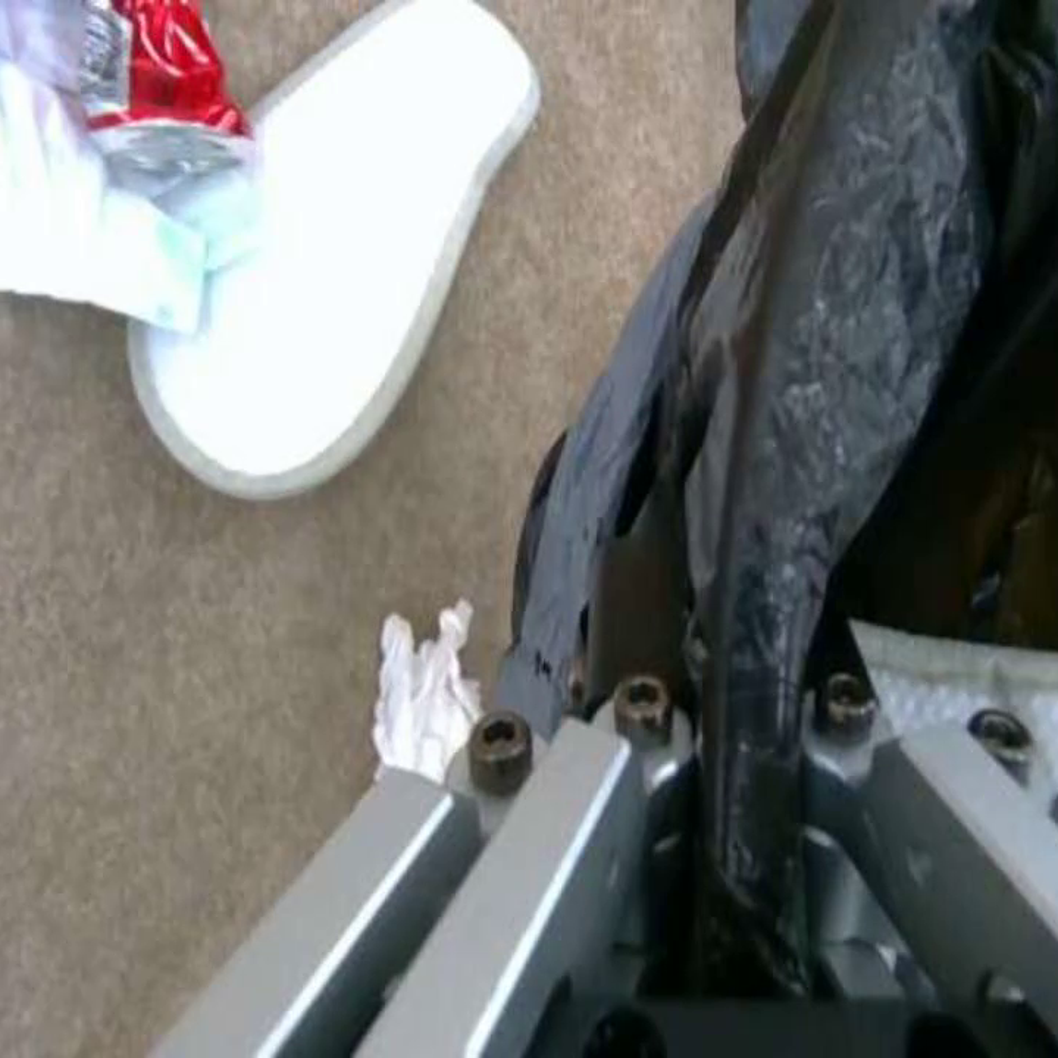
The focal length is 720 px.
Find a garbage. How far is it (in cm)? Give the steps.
Position in the image: (428, 703)
Opposite edges: (380, 687), (478, 692)
Apparent size = sqrt((478 - 380)**2 + (692 - 687)**2) = 98 px
True size ~ 4.8 cm
Distance from the camera = focal length * true size / apparent size = 720 * 4.8 / 98 = 35.3 cm
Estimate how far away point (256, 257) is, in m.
0.292
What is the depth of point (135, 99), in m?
0.269
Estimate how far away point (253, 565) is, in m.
0.318
